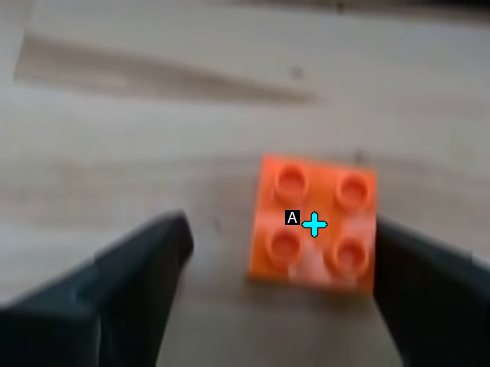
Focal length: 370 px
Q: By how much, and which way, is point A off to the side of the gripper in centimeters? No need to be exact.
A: From here, 1 cm to the right.
